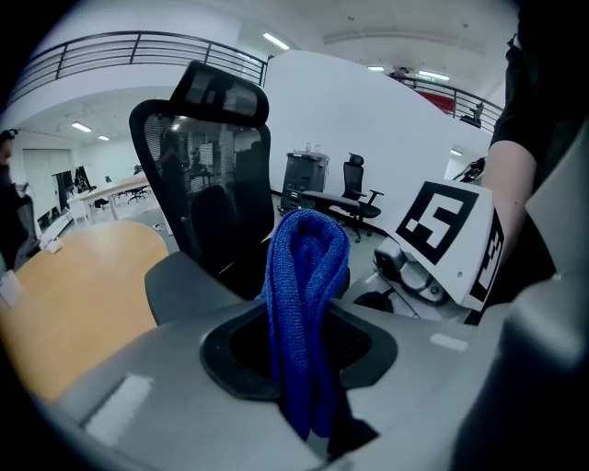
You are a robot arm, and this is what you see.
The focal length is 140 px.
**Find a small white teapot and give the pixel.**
not in the image

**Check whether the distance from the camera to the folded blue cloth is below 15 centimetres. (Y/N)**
Y

